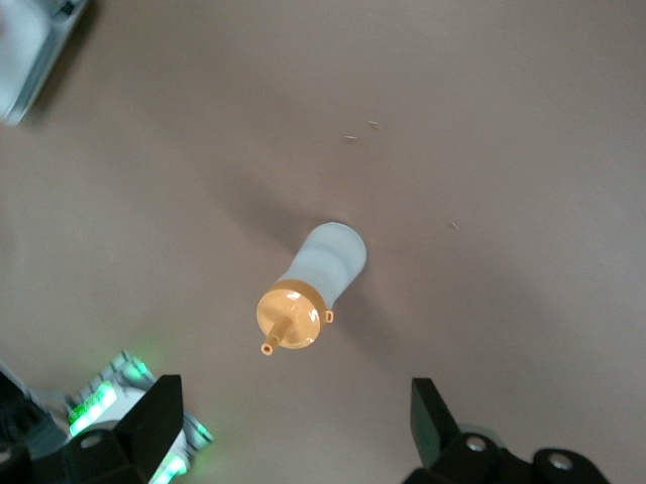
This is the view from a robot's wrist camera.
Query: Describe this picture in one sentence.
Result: A pale squeeze bottle with an orange top lies on a plain greyish-brown surface, with black gripper parts and a device with green lights at the bottom edge and part of a pale object in the top left corner.
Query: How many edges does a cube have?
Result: 12 edges
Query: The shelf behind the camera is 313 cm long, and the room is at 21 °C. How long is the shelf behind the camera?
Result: 313 cm
Query: what's the real distance the spot at pixel (437, 254) to the sauce at pixel (313, 286)
Result: 185 millimeters.
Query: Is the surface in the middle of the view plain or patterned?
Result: Mostly plain, with a few tiny marks
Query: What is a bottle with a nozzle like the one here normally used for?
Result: It is normally used to squeeze out sauces or other liquids.
